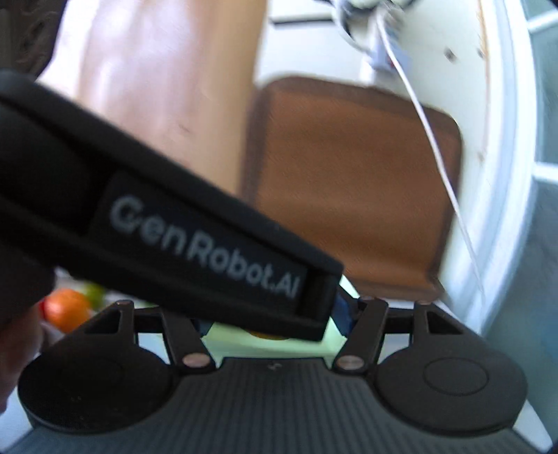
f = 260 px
Q1. What's the spatial distance between the spot at pixel <387, 192> and the spot at pixel <202, 25>, in inches?
A1. 17.1

Q2. distance from the spot at pixel <366, 88> to the spot at pixel <103, 92>, in inches?
A2. 19.5

Q3. I want to know how far the spot at pixel <387, 192> is from the camera. Give it in inches.
A3. 15.2

Q4. how far apart the spot at pixel <261, 101> and the spot at pixel <489, 226>
Give it in inches.
A4. 17.9

Q5. From where this photo was taken, how far away is the spot at pixel <489, 226>, in inches?
A5. 14.0

Q6. How far from the camera would you say the spot at pixel <154, 61> is, in inches?
A6. 14.8

Q7. In this image, which is closer: the spot at pixel <366, 88> or the spot at pixel <103, 92>?
A7. spot at pixel <366, 88>

